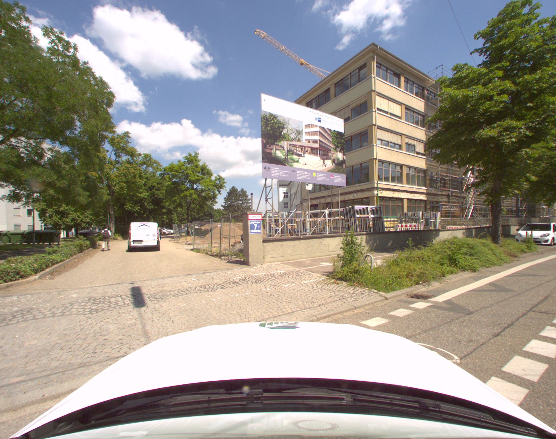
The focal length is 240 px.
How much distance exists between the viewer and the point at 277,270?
7.96 meters

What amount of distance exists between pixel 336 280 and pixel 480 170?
10685mm

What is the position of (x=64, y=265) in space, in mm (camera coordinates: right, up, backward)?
(-8524, -1835, -9575)

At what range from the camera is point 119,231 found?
108 ft

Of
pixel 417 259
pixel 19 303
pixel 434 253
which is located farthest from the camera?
pixel 434 253

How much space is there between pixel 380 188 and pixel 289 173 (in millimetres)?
20839

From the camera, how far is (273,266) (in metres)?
8.85

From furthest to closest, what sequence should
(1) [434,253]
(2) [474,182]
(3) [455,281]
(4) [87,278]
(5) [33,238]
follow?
1. (5) [33,238]
2. (2) [474,182]
3. (1) [434,253]
4. (4) [87,278]
5. (3) [455,281]

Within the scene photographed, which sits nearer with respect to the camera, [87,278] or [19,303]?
[19,303]

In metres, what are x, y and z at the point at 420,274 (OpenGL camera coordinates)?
(4.09, -1.58, -6.97)

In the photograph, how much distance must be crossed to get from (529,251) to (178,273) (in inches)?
618

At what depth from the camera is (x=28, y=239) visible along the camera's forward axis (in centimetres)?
2312

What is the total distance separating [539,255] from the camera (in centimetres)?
1065

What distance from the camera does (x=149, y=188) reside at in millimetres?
40854

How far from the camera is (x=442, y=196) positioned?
119 ft

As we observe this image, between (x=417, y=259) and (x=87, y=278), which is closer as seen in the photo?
(x=87, y=278)

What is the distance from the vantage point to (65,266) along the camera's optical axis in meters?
9.43

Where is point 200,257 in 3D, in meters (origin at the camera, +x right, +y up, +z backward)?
(-3.85, -1.88, -11.99)

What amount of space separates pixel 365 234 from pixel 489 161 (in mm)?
6330

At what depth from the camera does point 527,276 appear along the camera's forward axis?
6726 millimetres

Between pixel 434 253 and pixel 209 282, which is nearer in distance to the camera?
pixel 209 282

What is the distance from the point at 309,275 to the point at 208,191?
89.4ft

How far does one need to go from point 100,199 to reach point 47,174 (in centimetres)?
579
